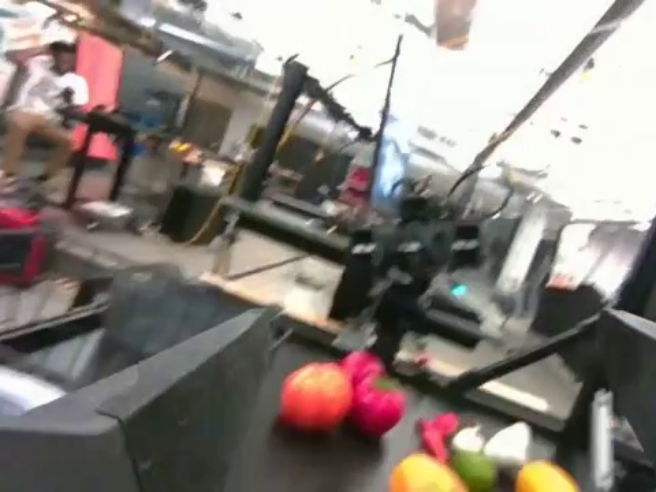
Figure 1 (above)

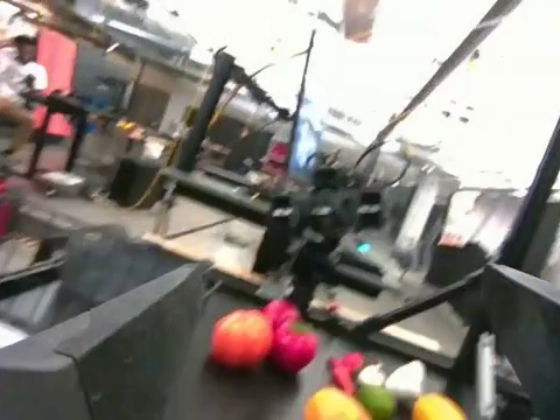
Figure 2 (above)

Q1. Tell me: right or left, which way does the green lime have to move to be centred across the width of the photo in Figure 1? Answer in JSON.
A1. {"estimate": "left"}

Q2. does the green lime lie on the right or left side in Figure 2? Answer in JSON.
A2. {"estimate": "right"}

